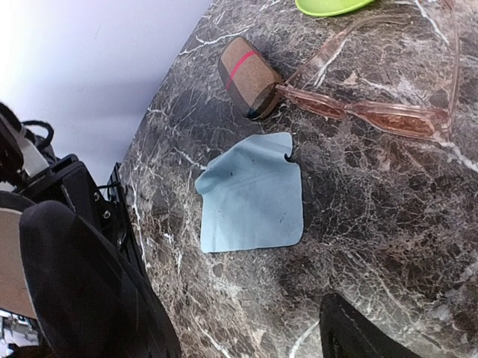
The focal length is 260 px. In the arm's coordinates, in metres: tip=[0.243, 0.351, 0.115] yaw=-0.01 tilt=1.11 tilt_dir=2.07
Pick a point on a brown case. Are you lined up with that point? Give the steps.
Brown case: at (249, 78)
Where the gripper would land if lowered vertically: (337, 296)
Offset right in the picture ≈ -0.042 m
Offset up in the picture ≈ 0.214 m
Picture right, in the arm's axes = (cos(yaw), sin(yaw)) = (cos(-0.01), sin(-0.01)) = (1.000, -0.010)
Picture up, in the arm's axes = (-sin(yaw), cos(yaw)) = (0.010, 1.000)
Move = offset right × picture right + offset up × picture up = -0.042 × (1.000, -0.010) + 0.214 × (0.010, 1.000) = (-0.040, 0.214) m
New position = tip + move = (0.243, 0.351) + (-0.040, 0.214) = (0.203, 0.565) m
Length of the move = √((-0.040)² + 0.214²) = 0.218 m
Lined up (within 0.02 m)? 0.218 ≥ 0.02, so no
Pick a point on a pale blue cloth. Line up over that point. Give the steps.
Pale blue cloth: at (249, 188)
Where the gripper would land if lowered vertically: (337, 296)
Offset right in the picture ≈ -0.081 m
Offset up in the picture ≈ 0.111 m
Picture right, in the arm's axes = (cos(yaw), sin(yaw)) = (cos(-0.01), sin(-0.01)) = (1.000, -0.010)
Picture up, in the arm's axes = (-sin(yaw), cos(yaw)) = (0.010, 1.000)
Move = offset right × picture right + offset up × picture up = -0.081 × (1.000, -0.010) + 0.111 × (0.010, 1.000) = (-0.080, 0.112) m
New position = tip + move = (0.243, 0.351) + (-0.080, 0.112) = (0.163, 0.463) m
Length of the move = √((-0.080)² + 0.112²) = 0.138 m
Lined up before moving (within 0.02 m)? 0.138 ≥ 0.02, so no
